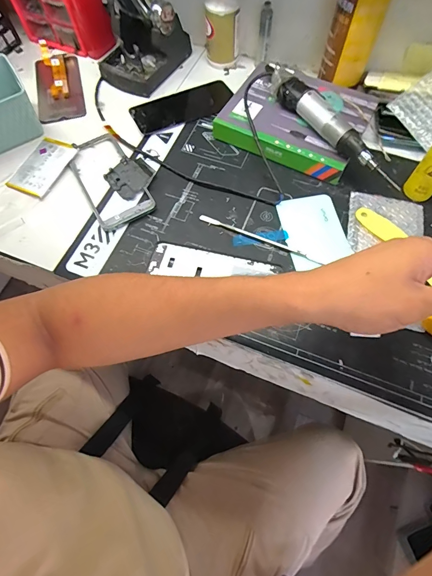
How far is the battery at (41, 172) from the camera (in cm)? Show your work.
Edge pixels: (64, 142), (23, 193)
Real span ~ 9.2 cm
Span in pixels = sqrt((64 - 23)**2 + (193 - 142)**2) = 65 px
Focal length ~ 330 px
Distance = focal length * real span / span in pixels = 330 * 9.2 / 65 = 46.7 cm
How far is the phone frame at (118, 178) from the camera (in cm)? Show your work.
Edge pixels: (95, 137), (137, 218)
Real span ~ 12.6 cm
Span in pixels = sqrt((137 - 95)**2 + (218 - 137)**2) = 91 px
Distance = focal length * real span / span in pixels = 330 * 12.6 / 91 = 45.7 cm
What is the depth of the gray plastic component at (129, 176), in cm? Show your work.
Edge pixels: (112, 190), (144, 160)
Real span ~ 5.9 cm
Span in pixels = sqrt((144 - 112)**2 + (190 - 160)**2) = 44 px
Distance = focal length * real span / span in pixels = 330 * 5.9 / 44 = 44.3 cm
